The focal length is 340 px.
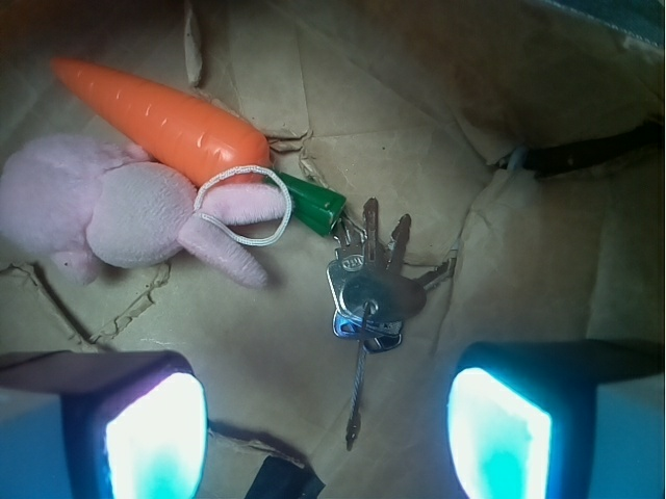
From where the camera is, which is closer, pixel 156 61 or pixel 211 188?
pixel 211 188

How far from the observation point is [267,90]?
5.60 inches

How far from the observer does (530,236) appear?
0.393ft

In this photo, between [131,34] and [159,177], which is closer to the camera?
[159,177]

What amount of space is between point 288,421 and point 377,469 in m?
0.04

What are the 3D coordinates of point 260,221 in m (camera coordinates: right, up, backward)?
(-0.021, 0.012, -0.130)

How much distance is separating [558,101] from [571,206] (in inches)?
1.33

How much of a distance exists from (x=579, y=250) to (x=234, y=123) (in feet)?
0.39

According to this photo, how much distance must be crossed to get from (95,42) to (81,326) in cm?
11.4

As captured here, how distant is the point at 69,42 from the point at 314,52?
99 mm

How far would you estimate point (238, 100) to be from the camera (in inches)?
5.53

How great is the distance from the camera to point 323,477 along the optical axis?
132 millimetres

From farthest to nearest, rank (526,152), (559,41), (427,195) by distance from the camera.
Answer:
(427,195)
(526,152)
(559,41)

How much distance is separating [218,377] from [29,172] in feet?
0.31

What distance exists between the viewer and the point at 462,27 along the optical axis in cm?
11.6

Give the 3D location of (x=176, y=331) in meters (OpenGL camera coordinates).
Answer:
(-0.054, -0.030, -0.132)

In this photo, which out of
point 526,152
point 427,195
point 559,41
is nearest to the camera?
point 559,41

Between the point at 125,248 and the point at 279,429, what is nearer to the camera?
the point at 125,248

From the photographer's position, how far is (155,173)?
0.11 meters

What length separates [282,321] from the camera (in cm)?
13.7

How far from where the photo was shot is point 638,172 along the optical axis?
85mm

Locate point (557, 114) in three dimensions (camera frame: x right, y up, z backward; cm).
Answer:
(7.8, 4.5, -10.6)

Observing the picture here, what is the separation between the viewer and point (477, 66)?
0.402ft
